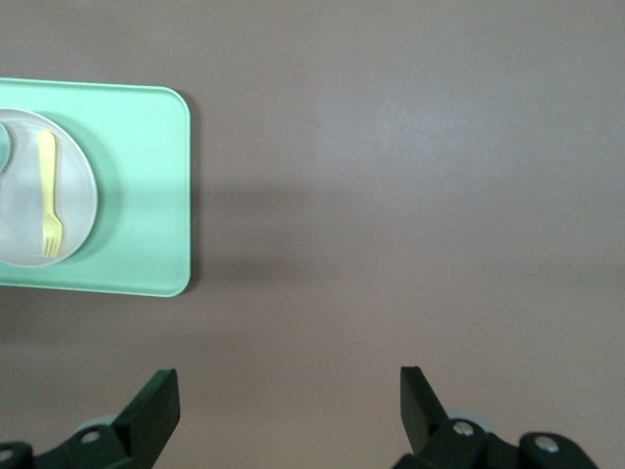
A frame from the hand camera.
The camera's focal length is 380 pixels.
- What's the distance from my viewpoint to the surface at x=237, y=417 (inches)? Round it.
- 21 inches
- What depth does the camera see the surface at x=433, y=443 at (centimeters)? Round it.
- 10 centimeters
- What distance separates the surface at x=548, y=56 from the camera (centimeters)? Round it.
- 43 centimeters
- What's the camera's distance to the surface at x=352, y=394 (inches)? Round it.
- 21 inches
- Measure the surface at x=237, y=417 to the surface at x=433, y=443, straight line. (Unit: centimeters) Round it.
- 51 centimeters
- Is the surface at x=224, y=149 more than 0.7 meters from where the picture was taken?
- no
